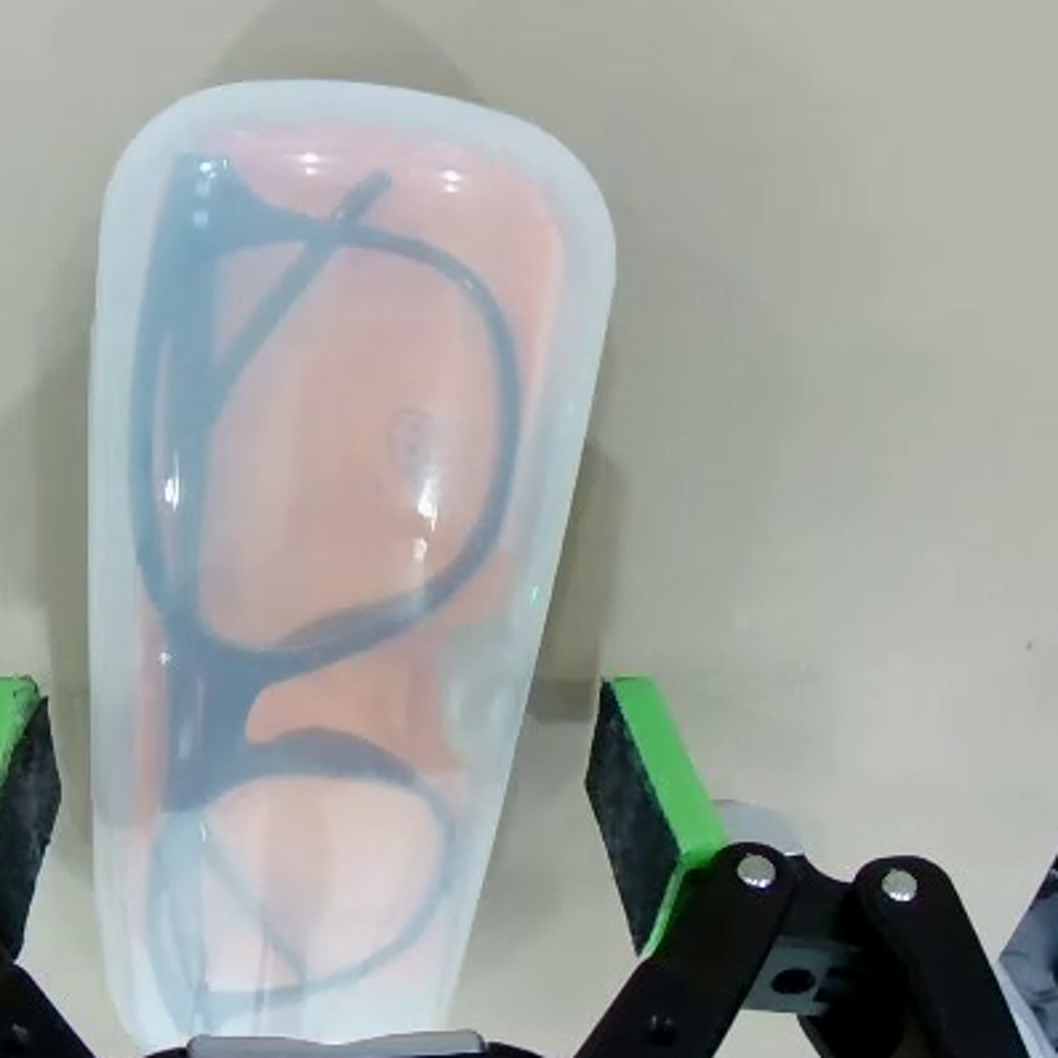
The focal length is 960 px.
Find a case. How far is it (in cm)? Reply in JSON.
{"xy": [342, 598], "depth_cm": 12.5}
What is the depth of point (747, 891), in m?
0.088
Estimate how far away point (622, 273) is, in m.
0.135
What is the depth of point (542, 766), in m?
0.164
